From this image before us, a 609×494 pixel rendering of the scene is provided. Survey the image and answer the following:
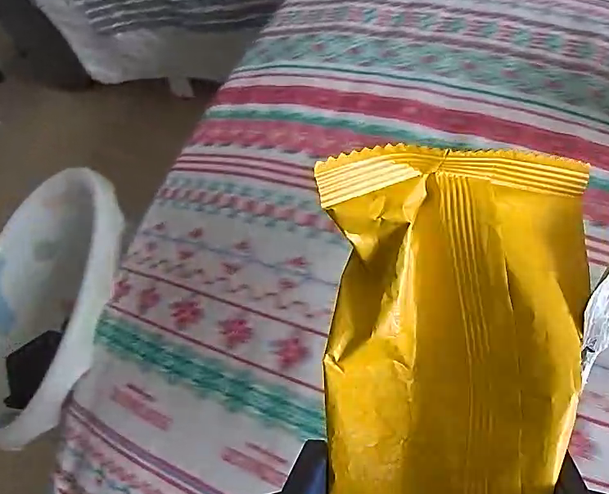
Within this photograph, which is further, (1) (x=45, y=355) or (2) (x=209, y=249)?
(1) (x=45, y=355)

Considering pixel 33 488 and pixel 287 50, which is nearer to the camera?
pixel 287 50

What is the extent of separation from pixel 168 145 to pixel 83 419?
0.61 meters

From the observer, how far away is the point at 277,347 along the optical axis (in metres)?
0.21

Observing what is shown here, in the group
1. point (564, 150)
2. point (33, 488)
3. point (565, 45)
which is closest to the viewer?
point (564, 150)

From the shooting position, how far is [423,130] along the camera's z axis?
23.0 centimetres

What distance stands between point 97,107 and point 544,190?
99.4cm

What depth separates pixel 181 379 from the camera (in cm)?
21.8

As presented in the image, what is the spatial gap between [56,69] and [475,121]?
101.4 cm

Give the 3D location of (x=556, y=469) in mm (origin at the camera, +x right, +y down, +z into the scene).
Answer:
(48, 44, 83)

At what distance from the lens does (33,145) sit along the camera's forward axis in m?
0.98

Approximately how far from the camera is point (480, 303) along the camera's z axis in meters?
0.10

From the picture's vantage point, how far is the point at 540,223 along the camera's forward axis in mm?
98

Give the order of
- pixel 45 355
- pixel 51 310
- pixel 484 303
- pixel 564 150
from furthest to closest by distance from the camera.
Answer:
1. pixel 51 310
2. pixel 45 355
3. pixel 564 150
4. pixel 484 303

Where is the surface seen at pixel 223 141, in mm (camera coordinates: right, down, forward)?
(-46, -58, 274)

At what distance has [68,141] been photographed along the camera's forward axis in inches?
36.31

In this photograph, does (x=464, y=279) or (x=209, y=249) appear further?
(x=209, y=249)

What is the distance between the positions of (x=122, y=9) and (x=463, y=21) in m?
0.56

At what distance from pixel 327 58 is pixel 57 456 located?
259 millimetres

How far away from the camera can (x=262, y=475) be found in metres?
0.19

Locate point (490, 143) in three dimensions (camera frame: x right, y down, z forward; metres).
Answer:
(0.082, -0.049, 0.215)

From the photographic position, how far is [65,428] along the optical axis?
23.6cm

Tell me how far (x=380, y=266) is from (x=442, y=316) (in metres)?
0.02
